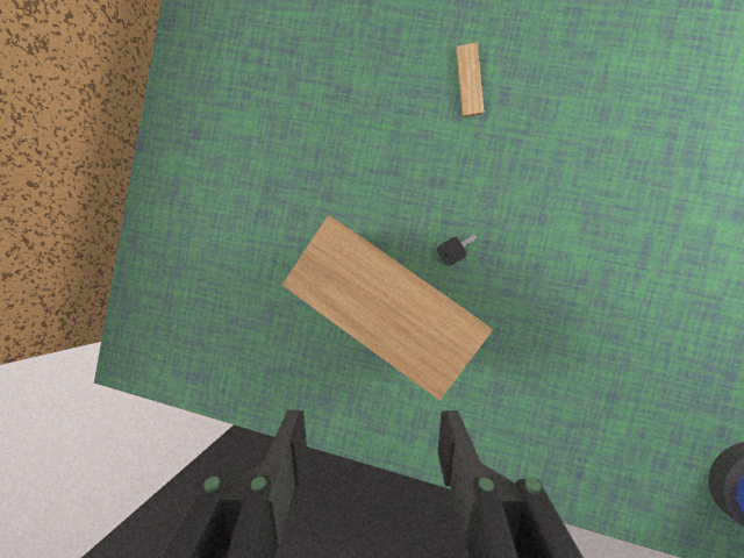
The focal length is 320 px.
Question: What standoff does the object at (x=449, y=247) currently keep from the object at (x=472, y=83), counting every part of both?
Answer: 13.4 cm

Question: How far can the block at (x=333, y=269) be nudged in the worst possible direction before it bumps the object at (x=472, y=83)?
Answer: 17.6 cm

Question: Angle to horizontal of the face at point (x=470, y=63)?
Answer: 0°

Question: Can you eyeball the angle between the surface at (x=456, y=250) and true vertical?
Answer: 90°

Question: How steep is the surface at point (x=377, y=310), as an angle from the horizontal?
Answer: 0°

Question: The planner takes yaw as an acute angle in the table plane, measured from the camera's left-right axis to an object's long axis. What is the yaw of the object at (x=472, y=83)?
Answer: 84°

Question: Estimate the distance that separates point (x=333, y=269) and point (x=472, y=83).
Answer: 27.3 cm

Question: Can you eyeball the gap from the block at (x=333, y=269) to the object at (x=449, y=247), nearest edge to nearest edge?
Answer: 2.9 cm

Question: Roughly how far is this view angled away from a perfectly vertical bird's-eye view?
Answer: 7°

